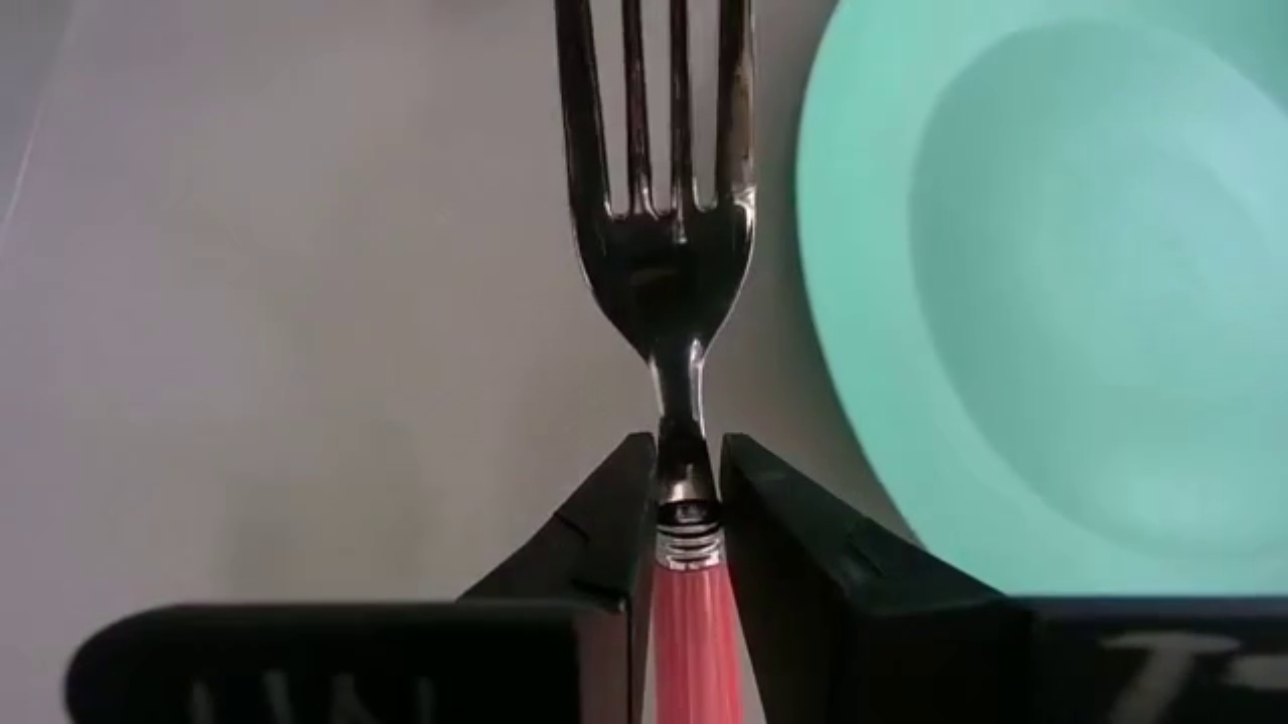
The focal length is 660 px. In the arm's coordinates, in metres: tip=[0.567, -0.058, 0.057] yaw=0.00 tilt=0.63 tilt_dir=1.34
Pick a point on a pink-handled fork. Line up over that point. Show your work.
Pink-handled fork: at (679, 278)
Going straight down, the gripper lands at: (701, 472)
Offset right in the image ≈ -0.007 m
Offset up in the image ≈ 0.028 m
Image right, in the arm's axes = (cos(yaw), sin(yaw)) = (cos(0.00), sin(0.00)) = (1.000, 0.000)
Image up, in the arm's axes = (-sin(yaw), cos(yaw)) = (0.000, 1.000)
Move = offset right · image right + offset up · image up = -0.007 · (1.000, 0.000) + 0.028 · (0.000, 1.000) = (-0.007, 0.028) m
Goal = tip + move = (0.567, -0.058) + (-0.007, 0.028) = (0.560, -0.030) m
Length of the move = √((-0.007)² + 0.028²) = 0.029 m
Lined up before moving (within 0.02 m)? 0.029 ≥ 0.02, so no
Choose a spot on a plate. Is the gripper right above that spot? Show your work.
Plate: at (1047, 264)
Going straight down, the gripper lands at: (701, 472)
Offset right in the image ≈ 0.125 m
Offset up in the image ≈ 0.068 m
Image right, in the arm's axes = (cos(yaw), sin(yaw)) = (cos(0.00), sin(0.00)) = (1.000, 0.000)
Image up, in the arm's axes = (-sin(yaw), cos(yaw)) = (0.000, 1.000)
Move = offset right · image right + offset up · image up = 0.125 · (1.000, 0.000) + 0.068 · (0.000, 1.000) = (0.125, 0.068) m
Goal = tip + move = (0.567, -0.058) + (0.125, 0.068) = (0.692, 0.010) m
Length of the move = √(0.125² + 0.068²) = 0.142 m
Lined up (within 0.02 m)? 0.142 ≥ 0.02, so no
